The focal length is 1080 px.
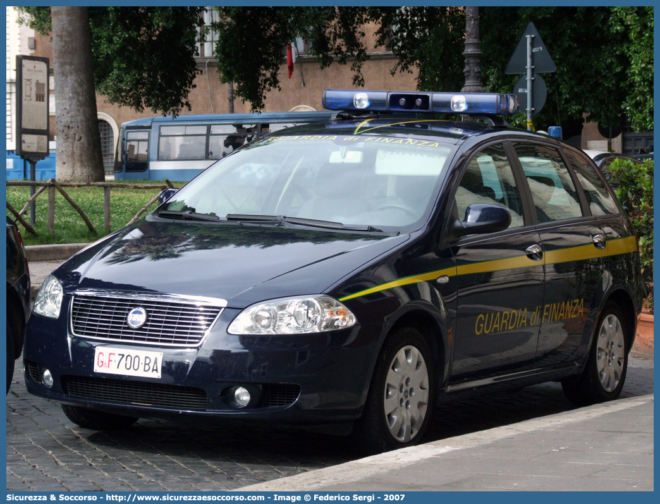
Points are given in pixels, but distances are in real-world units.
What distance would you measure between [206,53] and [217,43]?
22.1 meters

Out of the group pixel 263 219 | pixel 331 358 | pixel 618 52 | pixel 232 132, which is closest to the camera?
pixel 331 358

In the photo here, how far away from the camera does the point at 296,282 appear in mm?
4750

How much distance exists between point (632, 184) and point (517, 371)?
14.1 feet

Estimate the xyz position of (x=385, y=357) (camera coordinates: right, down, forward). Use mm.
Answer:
(256, 482, 4938)

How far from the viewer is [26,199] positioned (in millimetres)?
15797

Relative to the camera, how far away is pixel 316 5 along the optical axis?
25219 millimetres

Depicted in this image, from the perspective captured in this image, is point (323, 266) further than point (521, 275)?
No

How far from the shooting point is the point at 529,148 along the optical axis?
653 centimetres

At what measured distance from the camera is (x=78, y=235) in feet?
52.5

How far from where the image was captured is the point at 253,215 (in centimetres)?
575

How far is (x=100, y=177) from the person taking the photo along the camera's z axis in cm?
2352

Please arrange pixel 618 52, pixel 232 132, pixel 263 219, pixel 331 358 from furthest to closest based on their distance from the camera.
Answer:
pixel 232 132
pixel 618 52
pixel 263 219
pixel 331 358

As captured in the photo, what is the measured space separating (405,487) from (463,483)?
229 millimetres

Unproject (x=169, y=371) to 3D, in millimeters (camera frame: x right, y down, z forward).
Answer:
(-700, 518, 4695)

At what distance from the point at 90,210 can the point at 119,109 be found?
107 ft

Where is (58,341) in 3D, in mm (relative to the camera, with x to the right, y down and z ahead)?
(-1257, 414, 4996)

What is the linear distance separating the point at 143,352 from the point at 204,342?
294 millimetres

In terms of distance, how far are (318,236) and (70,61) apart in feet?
61.1

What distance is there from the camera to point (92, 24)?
30672 mm

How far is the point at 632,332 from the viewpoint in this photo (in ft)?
23.8

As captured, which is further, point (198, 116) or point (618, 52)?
point (198, 116)
